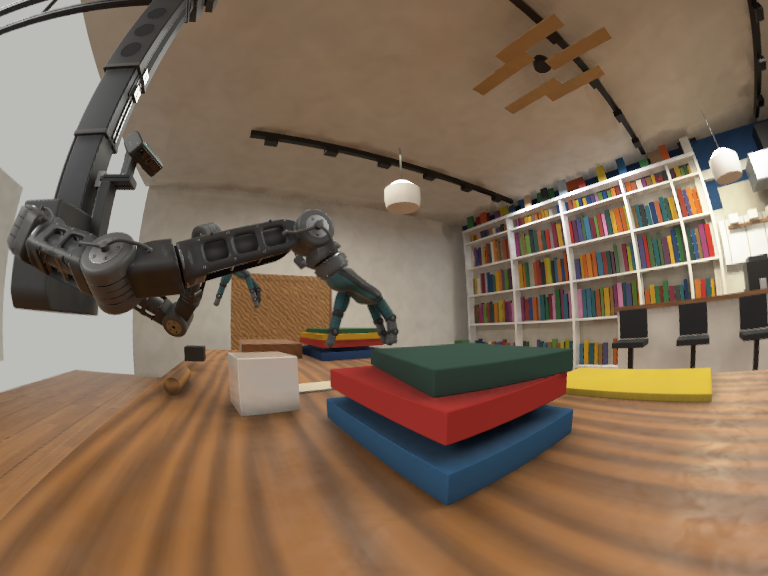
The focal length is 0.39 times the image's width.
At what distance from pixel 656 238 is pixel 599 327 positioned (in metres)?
1.754

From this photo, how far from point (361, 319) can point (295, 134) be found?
3.734 meters

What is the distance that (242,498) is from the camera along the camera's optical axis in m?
0.193

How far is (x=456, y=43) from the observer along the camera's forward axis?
6.799 ft

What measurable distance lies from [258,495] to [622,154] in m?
5.731

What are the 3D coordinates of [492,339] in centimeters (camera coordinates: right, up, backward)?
(237.6, -112.8, -614.9)

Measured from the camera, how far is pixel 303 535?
0.156m

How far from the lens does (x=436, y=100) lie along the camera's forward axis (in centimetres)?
296.1

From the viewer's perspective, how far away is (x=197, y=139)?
10.592 feet

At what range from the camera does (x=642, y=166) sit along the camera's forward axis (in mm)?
3135

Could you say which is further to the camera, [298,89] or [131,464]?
[298,89]

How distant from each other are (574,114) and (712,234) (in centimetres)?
263.7

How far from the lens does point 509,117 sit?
10.340 feet

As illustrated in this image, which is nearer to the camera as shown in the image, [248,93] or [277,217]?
[248,93]

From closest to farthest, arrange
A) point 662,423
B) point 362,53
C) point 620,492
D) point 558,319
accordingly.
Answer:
point 620,492 < point 662,423 < point 362,53 < point 558,319

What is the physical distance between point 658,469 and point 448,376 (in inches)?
9.53

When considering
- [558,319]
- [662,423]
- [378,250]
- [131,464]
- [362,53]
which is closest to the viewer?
[131,464]

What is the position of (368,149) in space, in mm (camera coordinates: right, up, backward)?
(-228, 2040, -4050)

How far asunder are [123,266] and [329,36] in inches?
110.90

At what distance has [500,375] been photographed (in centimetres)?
28.0

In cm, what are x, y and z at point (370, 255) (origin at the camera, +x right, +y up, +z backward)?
(-28.6, 68.8, -625.8)

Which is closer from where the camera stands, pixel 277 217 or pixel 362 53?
pixel 362 53

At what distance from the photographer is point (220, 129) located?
10.292 feet
